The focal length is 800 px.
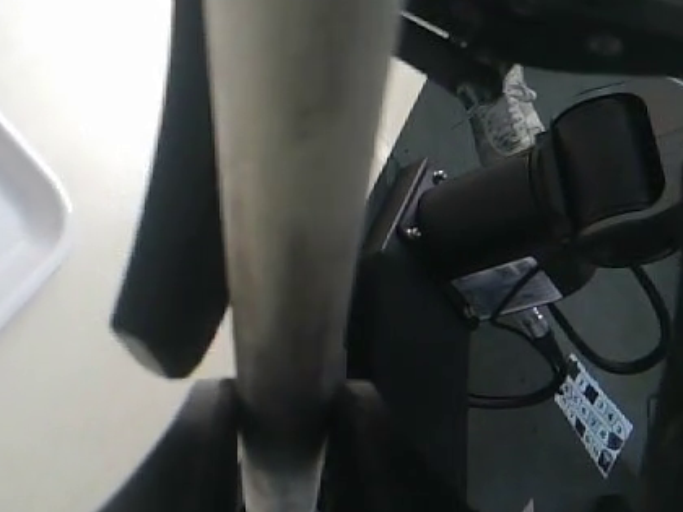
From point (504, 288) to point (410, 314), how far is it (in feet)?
0.21

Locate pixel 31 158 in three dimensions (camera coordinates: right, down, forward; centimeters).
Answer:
(-13.5, -4.2, 34.0)

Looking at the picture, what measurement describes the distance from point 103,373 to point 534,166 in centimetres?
27.4

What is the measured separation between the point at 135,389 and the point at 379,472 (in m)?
0.28

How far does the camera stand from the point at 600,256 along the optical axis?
473 mm

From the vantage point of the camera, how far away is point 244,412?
0.11 meters

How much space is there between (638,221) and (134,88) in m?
0.28

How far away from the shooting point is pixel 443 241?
51.5cm

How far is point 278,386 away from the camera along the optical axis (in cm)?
9.7

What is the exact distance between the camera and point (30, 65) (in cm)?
36.5

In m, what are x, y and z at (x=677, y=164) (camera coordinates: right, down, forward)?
(0.176, -0.049, 0.439)

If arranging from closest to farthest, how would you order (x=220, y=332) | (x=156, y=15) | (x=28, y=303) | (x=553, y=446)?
1. (x=28, y=303)
2. (x=220, y=332)
3. (x=156, y=15)
4. (x=553, y=446)

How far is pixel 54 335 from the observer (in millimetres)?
333

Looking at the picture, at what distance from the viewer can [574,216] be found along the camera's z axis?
0.46 m

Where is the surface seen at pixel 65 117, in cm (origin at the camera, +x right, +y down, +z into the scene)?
(-13.1, -6.6, 37.2)

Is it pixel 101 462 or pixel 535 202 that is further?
pixel 535 202

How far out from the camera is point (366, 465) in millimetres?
92

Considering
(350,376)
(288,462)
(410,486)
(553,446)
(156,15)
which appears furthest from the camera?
(553,446)

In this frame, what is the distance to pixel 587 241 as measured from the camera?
1.520 feet

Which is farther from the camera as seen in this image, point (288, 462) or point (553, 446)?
point (553, 446)

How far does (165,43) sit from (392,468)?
0.39 meters

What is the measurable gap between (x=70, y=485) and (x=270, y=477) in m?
0.24

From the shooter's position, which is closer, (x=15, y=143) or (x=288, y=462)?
(x=288, y=462)
